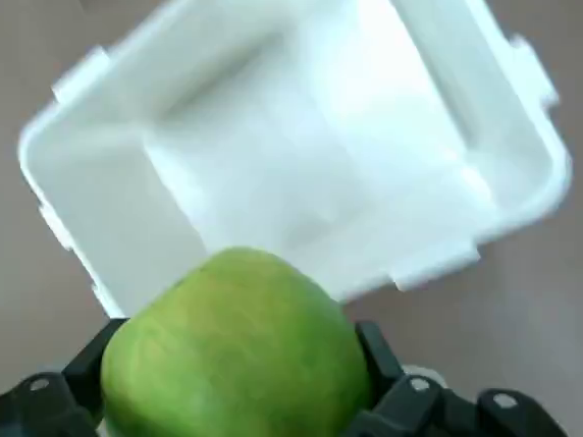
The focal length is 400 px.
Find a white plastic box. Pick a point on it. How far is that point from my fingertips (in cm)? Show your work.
Where the fingertips would meet: pixel (245, 326), depth ≈ 15.6 cm
White plastic box: pixel (329, 108), depth ≈ 25.8 cm
Forward = object depth - fingertip depth = 25.8 - 15.6 = 10.2 cm
Right of the fingertips ≈ 4.9 cm
Down from the fingertips ≈ -10.9 cm
Straight-line distance = sqrt(forward^2 + right^2 + down^2) = sqrt(10.2^2 + 4.9^2 + (-10.9)^2) = 15.7 cm
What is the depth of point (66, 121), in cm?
19.5
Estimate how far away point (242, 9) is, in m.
0.186
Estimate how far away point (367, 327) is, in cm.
13.0
